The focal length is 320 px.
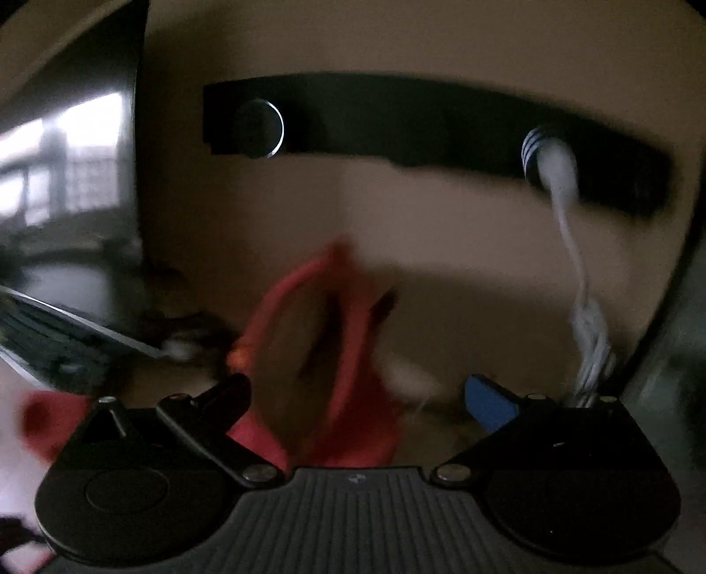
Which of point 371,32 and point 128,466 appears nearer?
point 128,466

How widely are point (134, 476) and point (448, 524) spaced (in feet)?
0.189

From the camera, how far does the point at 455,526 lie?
41 millimetres

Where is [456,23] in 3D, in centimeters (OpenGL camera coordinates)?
(8.7, 22.9, -20.2)

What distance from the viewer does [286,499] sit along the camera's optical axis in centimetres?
4.9

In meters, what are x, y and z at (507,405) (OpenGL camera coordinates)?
(0.049, -0.035, -0.094)

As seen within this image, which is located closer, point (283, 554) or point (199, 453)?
point (283, 554)

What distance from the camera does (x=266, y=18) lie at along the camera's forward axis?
0.220m

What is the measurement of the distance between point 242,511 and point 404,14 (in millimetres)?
323

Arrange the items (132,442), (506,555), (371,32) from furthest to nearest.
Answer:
(371,32) → (132,442) → (506,555)

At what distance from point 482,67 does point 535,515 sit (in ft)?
0.969

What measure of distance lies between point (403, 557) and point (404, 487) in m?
0.017

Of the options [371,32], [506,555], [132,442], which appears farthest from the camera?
[371,32]

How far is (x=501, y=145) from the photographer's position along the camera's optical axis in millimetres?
239

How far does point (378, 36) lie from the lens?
0.219m

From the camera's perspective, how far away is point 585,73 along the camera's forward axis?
0.631ft

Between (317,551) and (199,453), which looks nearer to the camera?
(317,551)

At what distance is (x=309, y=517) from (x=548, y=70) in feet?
1.077

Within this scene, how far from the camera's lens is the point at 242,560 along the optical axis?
34 millimetres

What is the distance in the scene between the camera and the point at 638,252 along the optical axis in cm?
25.4

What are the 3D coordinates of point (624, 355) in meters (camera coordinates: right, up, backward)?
(0.327, -0.073, -0.300)

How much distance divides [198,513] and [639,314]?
43.4 cm

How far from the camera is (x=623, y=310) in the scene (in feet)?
0.934
